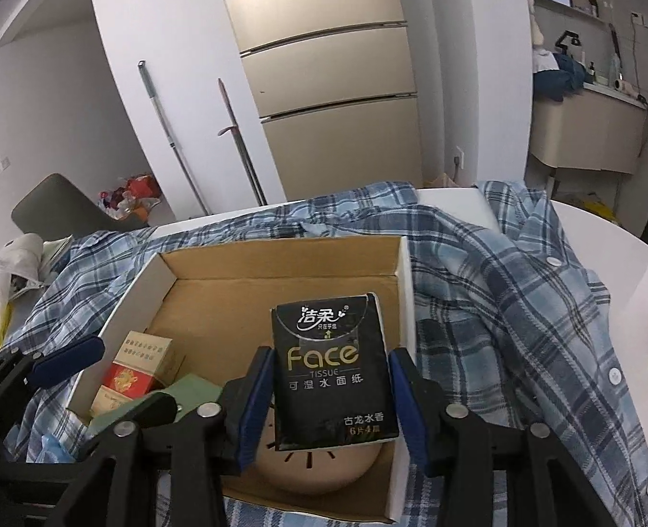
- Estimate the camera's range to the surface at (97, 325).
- 10.2 inches
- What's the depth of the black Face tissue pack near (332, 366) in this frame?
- 4.3 inches
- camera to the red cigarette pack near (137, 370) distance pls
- 7.2 inches
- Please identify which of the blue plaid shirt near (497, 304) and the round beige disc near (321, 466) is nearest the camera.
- The round beige disc
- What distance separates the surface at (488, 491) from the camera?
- 1.6 inches
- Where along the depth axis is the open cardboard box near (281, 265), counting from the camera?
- 9.8 inches
